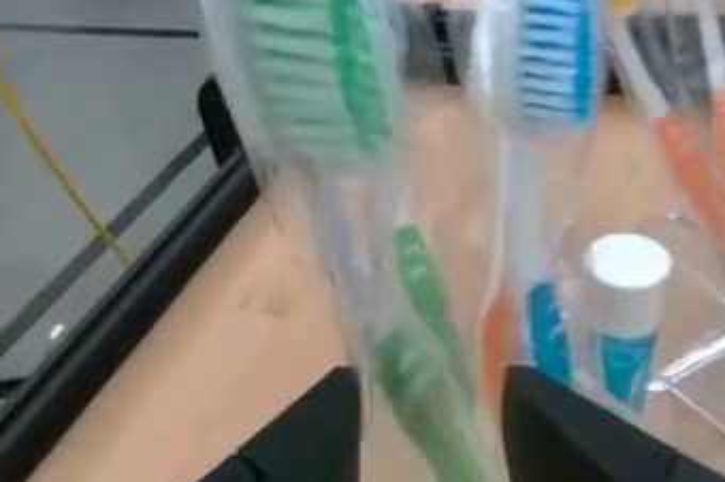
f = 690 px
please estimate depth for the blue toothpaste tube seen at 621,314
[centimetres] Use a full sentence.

In camera coordinates, the blue toothpaste tube seen at 621,314 has a depth of 18.1 cm.

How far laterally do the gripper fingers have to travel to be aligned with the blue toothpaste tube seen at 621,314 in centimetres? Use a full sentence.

Seen from the wrist camera, the blue toothpaste tube seen at 621,314 is offset from the fingertips by 5.7 cm to the right.

